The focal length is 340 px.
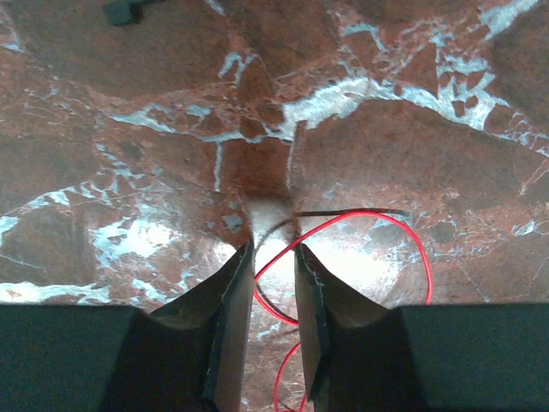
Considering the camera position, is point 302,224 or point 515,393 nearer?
point 515,393

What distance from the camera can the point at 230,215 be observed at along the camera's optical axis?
0.14 metres

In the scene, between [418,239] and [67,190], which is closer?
[67,190]

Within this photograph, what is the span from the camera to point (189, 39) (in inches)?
4.26

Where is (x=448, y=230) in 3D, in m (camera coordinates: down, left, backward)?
(0.011, -0.081, -0.157)

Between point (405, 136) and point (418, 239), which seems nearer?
point (405, 136)

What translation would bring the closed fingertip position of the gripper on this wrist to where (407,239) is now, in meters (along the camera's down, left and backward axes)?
(-0.003, -0.068, -0.007)

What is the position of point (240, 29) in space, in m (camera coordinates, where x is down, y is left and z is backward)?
(-0.058, 0.011, -0.108)

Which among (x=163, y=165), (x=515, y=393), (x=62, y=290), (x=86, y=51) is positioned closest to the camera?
(x=515, y=393)

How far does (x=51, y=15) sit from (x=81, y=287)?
0.357 ft

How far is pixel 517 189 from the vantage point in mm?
150

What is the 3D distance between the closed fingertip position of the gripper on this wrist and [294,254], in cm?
1.5

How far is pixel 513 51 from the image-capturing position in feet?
0.40

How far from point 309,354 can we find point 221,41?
4.05 inches

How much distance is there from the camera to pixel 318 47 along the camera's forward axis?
11.4 cm

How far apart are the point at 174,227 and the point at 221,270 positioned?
0.04 meters

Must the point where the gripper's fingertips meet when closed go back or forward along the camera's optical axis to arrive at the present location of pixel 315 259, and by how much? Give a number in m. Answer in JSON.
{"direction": "back", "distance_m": 0.027}

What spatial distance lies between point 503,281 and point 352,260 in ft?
0.29

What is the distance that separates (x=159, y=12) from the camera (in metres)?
0.10

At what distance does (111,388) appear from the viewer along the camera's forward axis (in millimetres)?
32

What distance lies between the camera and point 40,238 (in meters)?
0.14

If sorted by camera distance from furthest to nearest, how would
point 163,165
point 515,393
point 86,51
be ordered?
point 163,165 > point 86,51 > point 515,393

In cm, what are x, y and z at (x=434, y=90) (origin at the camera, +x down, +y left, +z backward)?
(-4.4, -5.9, -12.5)

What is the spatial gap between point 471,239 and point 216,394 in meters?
0.14

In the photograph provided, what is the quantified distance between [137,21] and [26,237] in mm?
97

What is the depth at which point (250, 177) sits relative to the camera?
133mm

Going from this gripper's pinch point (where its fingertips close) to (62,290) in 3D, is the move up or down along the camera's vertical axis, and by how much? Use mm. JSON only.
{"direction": "down", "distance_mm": 20}
